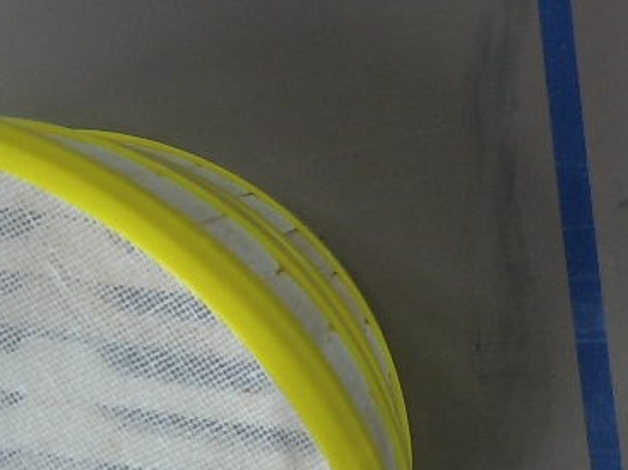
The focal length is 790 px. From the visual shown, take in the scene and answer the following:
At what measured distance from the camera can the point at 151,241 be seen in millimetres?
140

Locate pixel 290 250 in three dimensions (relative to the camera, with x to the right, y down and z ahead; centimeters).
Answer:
(-0.6, 0.4, 19.8)

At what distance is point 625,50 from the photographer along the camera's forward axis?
245 mm

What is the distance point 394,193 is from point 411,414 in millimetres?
73

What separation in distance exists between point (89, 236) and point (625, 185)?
6.45 inches

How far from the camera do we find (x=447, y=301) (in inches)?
10.08

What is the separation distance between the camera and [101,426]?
18.1 centimetres

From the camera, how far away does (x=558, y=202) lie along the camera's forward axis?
25.0cm

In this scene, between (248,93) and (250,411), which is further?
(248,93)

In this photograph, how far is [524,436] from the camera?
0.255m

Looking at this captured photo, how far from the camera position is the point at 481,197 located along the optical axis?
0.253 metres

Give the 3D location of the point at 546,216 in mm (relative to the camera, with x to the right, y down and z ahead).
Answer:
(74, -6, 251)

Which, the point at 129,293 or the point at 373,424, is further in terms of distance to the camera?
the point at 129,293

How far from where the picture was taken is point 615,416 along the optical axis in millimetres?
251

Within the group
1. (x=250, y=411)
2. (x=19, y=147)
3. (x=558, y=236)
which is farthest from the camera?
(x=558, y=236)

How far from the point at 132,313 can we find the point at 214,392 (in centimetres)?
2.5

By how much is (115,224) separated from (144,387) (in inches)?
2.09

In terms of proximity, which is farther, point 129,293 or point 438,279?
point 438,279

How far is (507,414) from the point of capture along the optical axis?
0.256 metres

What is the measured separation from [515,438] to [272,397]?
115mm

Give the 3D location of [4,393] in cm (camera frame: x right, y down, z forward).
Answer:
(-7.1, 3.7, 18.3)

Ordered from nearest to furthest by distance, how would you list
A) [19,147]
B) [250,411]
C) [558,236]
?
[19,147]
[250,411]
[558,236]

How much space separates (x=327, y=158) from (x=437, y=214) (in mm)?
40
